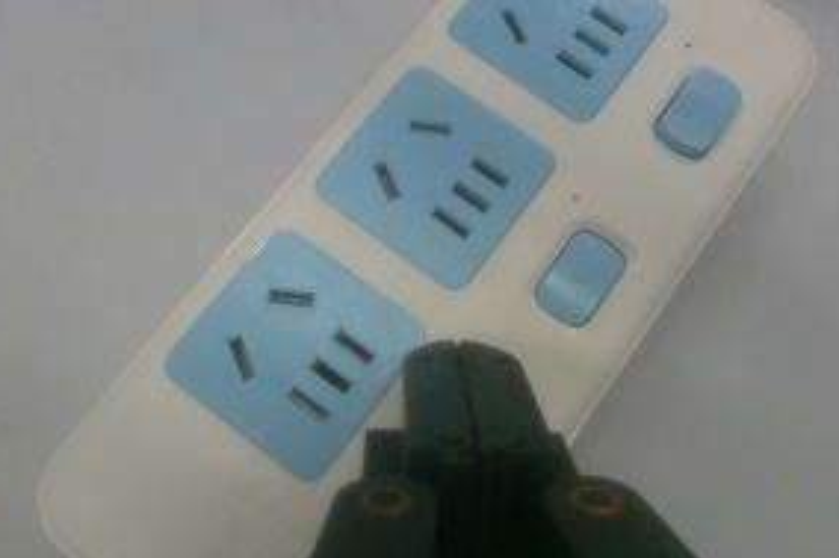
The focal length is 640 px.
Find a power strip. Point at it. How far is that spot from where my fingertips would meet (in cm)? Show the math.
Where the fingertips would meet: at (448, 391), depth ≈ 11.2 cm
Power strip: at (497, 214), depth ≈ 11.9 cm
Ahead = object depth - fingertip depth = 11.9 - 11.2 = 0.7 cm
Right of the fingertips ≈ 1.0 cm
Down from the fingertips ≈ -3.2 cm
Straight-line distance = sqrt(ahead^2 + right^2 + down^2) = sqrt(0.7^2 + 1.0^2 + (-3.2)^2) = 3.4 cm
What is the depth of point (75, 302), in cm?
14.3
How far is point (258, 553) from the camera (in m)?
0.106
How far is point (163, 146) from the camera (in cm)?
15.1
